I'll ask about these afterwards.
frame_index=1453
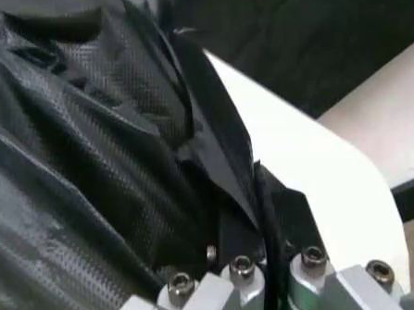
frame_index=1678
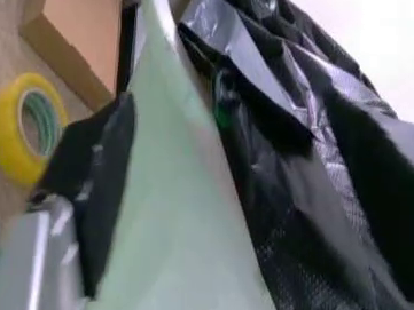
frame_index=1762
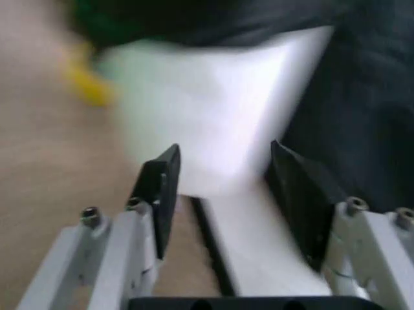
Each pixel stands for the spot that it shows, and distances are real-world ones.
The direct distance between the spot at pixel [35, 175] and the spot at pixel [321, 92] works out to 47 cm.
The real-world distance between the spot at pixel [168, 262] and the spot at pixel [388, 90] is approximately 43 cm.
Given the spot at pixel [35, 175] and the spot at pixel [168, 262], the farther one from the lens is the spot at pixel [168, 262].
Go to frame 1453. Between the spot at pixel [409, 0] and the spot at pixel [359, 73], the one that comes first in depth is the spot at pixel [409, 0].
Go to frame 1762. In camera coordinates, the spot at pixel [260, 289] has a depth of 43 cm.
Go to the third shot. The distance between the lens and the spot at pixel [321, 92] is 34 cm.
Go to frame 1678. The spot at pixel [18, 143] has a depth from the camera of 49 cm.
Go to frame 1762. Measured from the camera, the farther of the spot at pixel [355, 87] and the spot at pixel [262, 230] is the spot at pixel [262, 230].
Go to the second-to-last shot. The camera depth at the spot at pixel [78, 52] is 63 cm.
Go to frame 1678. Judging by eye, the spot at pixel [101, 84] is 68 cm from the camera.
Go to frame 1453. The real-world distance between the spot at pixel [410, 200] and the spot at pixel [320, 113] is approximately 19 cm.
